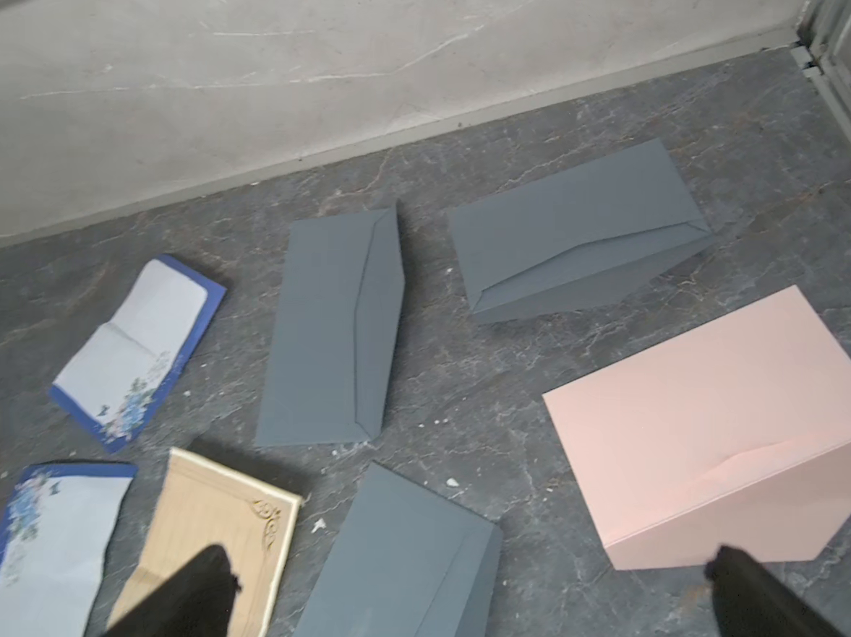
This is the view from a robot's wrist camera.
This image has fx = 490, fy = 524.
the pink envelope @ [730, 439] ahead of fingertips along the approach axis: 8 inches
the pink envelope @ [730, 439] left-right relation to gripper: right
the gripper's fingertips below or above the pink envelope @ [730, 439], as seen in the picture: below
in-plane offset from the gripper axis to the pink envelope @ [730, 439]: 7 inches to the right, 6 inches down
